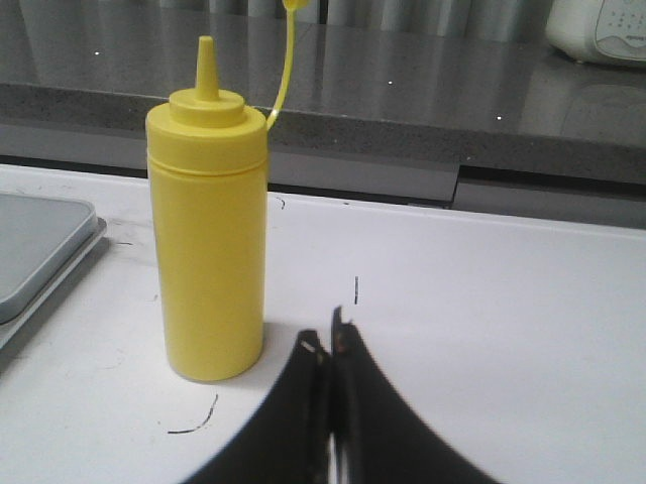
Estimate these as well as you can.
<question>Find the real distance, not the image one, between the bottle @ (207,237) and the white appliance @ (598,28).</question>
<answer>Around 0.805 m, point to point.</answer>
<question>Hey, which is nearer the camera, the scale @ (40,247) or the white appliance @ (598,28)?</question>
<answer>Looks like the scale.</answer>
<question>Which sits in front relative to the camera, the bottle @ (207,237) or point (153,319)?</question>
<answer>Should be the bottle @ (207,237).</answer>
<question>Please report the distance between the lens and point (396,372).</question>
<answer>About 0.331 m.</answer>
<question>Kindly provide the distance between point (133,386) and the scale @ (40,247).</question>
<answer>It's about 0.132 m.</answer>
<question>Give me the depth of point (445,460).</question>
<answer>Maybe 0.065 m.</answer>
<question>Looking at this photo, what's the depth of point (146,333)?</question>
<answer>Depth: 0.343 m.</answer>
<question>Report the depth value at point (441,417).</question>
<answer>Depth: 0.302 m.</answer>
